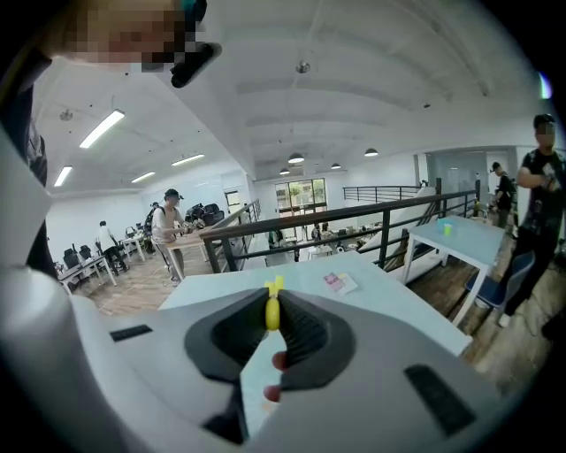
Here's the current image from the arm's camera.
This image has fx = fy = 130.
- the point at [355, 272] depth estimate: 2 ft.
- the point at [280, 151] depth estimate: 20 ft.
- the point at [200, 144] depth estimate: 13 ft.
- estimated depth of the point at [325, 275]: 2 ft.
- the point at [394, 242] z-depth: 4 ft.
